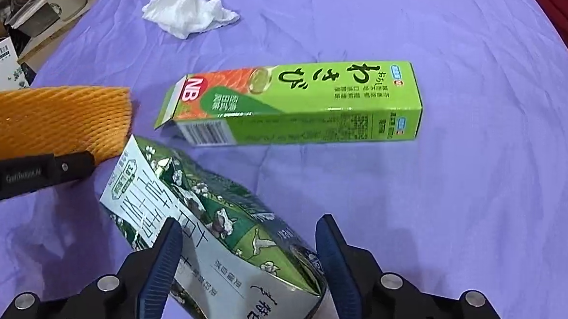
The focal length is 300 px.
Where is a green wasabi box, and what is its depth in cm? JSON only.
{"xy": [295, 105], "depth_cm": 16.2}
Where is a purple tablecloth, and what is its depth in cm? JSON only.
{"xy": [441, 27], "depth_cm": 20.0}
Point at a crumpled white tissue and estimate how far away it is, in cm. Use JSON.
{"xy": [188, 11], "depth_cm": 26.7}
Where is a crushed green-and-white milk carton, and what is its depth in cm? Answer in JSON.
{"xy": [218, 251], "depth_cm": 11.3}
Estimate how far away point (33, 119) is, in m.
0.170
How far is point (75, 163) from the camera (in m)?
0.192
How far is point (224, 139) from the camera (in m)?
0.191
